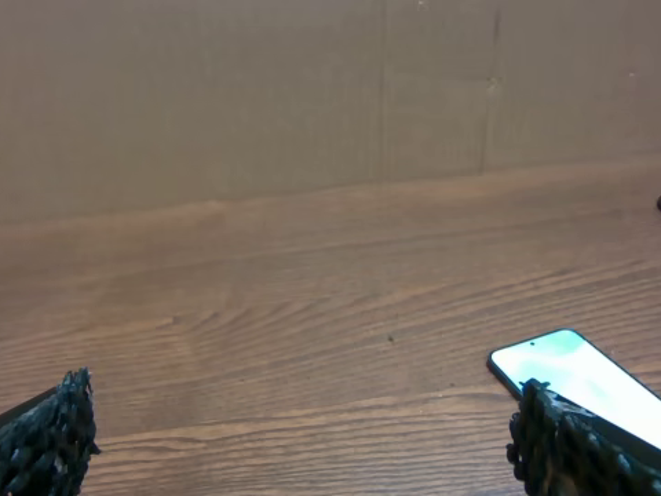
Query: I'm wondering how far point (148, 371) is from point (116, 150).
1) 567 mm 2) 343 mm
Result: 2
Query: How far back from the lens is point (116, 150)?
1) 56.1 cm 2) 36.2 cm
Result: 1
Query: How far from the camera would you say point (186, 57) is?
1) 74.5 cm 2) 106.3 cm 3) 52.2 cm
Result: 3
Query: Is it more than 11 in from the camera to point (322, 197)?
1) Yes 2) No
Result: 1
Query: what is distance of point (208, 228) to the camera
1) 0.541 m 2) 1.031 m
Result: 1
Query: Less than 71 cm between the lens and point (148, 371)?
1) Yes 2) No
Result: 1
